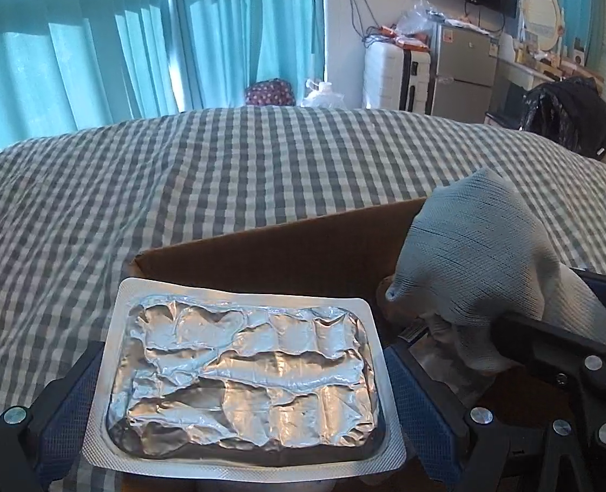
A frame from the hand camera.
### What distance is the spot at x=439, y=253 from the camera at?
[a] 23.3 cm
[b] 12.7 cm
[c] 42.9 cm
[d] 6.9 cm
[b] 12.7 cm

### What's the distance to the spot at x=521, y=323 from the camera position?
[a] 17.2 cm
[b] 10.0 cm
[b] 10.0 cm

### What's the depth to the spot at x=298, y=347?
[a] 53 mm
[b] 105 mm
[b] 105 mm

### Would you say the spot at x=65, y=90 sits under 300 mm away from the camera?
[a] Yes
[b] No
[b] No

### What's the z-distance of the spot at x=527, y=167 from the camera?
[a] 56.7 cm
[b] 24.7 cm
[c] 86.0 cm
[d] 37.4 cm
[d] 37.4 cm

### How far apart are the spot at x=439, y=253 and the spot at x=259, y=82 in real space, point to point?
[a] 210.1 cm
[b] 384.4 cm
[a] 210.1 cm

